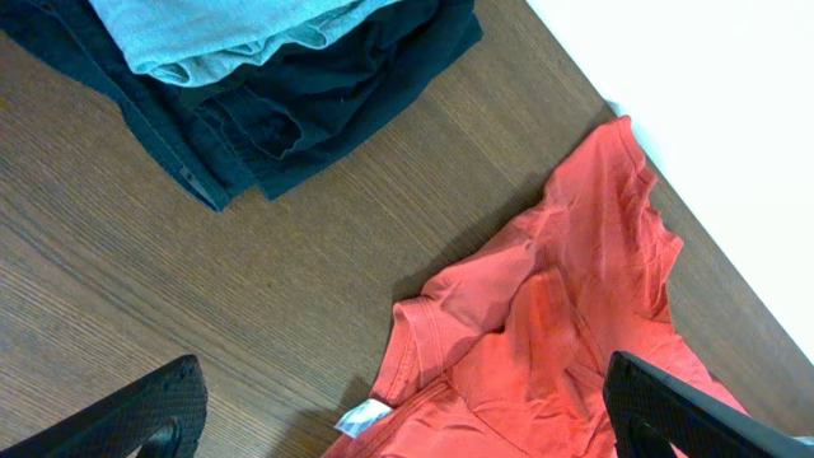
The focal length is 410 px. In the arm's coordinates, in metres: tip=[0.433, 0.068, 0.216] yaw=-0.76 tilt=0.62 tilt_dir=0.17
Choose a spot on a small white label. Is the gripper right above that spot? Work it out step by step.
Small white label: at (372, 411)
Where the gripper would land: (285, 284)
Error right in the picture ≈ 0.066 m
Error up in the picture ≈ -0.100 m
Picture right, in the arm's axes = (cos(yaw), sin(yaw)) = (cos(-0.76), sin(-0.76)) = (0.725, -0.689)
Picture up, in the arm's axes = (-sin(yaw), cos(yaw)) = (0.689, 0.725)
Move = error right * picture right + error up * picture up = 0.066 * (0.725, -0.689) + (-0.100) * (0.689, 0.725) = (-0.021, -0.118) m
New position = tip + move = (0.433, 0.068) + (-0.021, -0.118) = (0.412, -0.050) m
Distance to move = sqrt((-0.021)^2 + (-0.118)^2) = 0.120 m
Lined up (within 0.02 m)? 0.120 >= 0.02, so no
